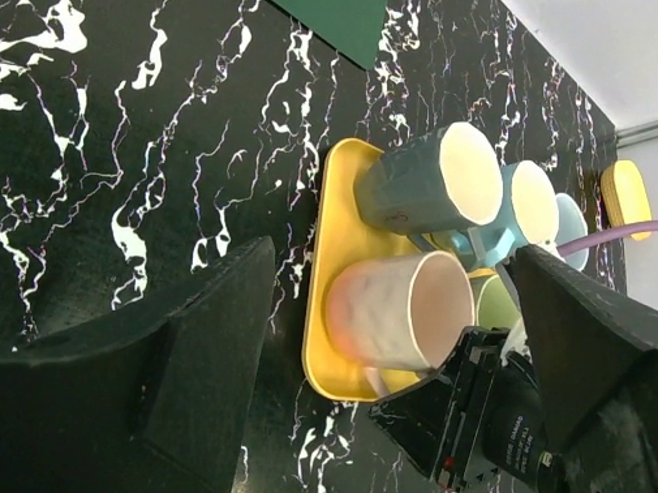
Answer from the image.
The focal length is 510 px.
**Question:** How far left/right must the TCP travel to sit in line with the mug at (433, 184)?
a. left: 2.2 cm
b. right: 2.2 cm
**Answer:** b

**Question:** In the approach direction, what's the distance between the fingertips and the mug at (433, 184)?
a. 8.2 cm
b. 11.8 cm
c. 17.0 cm
d. 5.7 cm
**Answer:** c

